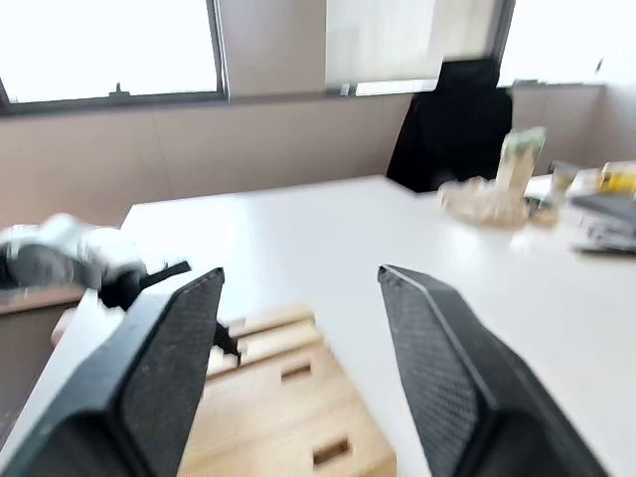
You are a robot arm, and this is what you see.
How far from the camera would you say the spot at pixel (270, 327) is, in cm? 38.8 cm
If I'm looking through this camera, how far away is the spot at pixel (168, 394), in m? 0.067 m
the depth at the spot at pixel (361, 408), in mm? 283 mm
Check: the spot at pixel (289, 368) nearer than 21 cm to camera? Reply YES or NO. NO
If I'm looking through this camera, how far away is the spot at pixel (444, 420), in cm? 6.1 cm
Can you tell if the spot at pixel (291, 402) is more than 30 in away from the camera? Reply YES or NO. NO
